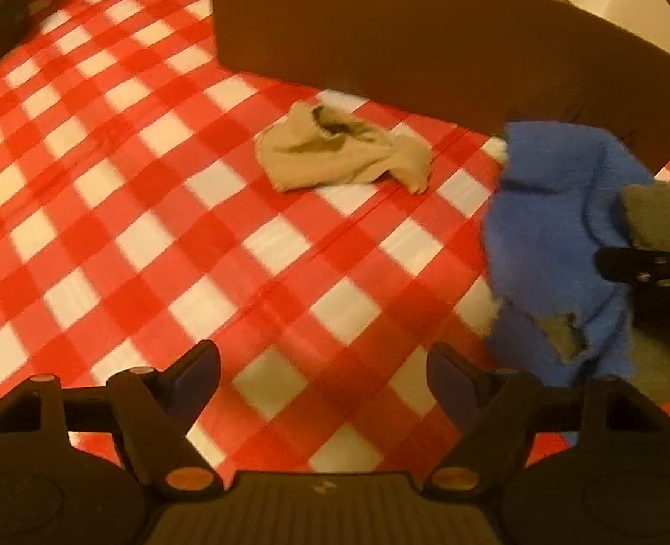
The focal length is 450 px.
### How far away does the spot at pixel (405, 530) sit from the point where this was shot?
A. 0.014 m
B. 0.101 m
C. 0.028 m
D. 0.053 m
D

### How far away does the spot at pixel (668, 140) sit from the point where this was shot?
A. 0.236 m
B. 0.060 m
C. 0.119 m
A

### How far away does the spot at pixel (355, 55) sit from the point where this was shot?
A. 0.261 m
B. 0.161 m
A

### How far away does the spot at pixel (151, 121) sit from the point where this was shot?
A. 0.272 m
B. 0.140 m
A

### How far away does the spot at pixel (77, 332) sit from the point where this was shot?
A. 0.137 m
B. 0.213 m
B

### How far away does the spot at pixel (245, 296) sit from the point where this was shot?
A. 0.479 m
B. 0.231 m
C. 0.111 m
B

